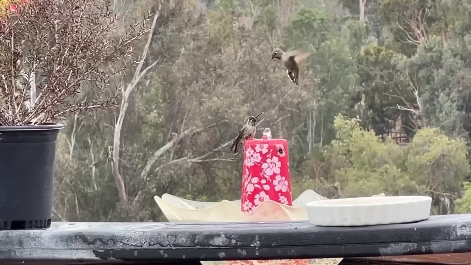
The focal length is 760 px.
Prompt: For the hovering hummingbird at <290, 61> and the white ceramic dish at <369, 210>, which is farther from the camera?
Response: The hovering hummingbird

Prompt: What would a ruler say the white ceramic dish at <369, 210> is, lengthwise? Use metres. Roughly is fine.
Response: About 0.2 meters

